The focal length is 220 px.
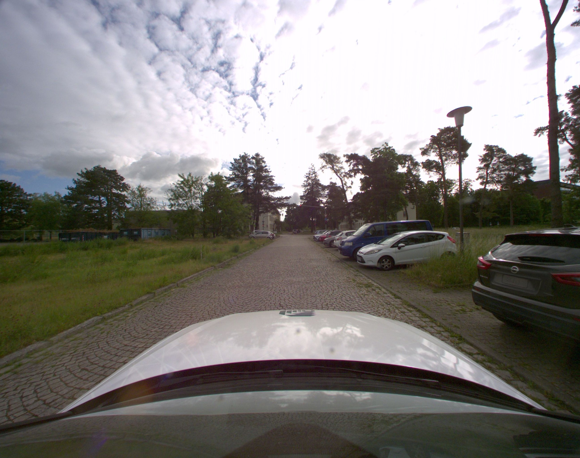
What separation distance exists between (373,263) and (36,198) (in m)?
88.7

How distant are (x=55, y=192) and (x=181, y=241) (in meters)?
55.6

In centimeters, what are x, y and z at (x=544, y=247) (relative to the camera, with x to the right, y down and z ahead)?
(359, 28, 311)

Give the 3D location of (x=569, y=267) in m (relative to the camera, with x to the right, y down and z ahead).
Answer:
(2.94, 0.42, 2.32)

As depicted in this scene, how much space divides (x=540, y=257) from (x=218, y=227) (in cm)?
3437

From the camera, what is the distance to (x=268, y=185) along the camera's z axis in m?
56.9

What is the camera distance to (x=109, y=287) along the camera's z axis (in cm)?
564

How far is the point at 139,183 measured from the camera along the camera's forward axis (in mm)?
60105

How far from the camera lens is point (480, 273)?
3.40 m

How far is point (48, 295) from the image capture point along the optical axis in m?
5.29

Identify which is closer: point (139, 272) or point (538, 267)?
point (538, 267)

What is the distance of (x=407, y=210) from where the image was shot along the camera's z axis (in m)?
69.6

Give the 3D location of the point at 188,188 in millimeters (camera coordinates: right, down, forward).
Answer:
(-15294, -5663, 31418)

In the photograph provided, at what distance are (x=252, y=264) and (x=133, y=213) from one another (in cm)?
6212

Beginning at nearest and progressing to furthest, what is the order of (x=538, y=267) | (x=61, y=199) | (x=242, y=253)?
1. (x=538, y=267)
2. (x=242, y=253)
3. (x=61, y=199)

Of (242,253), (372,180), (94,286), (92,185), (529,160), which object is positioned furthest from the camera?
(92,185)

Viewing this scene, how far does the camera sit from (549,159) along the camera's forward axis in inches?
532

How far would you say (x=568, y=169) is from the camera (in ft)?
229

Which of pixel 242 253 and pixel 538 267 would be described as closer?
pixel 538 267

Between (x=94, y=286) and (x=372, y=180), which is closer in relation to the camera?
(x=94, y=286)

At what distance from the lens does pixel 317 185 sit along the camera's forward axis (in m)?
74.6

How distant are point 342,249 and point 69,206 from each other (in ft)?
236

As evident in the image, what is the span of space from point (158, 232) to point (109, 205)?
120 ft
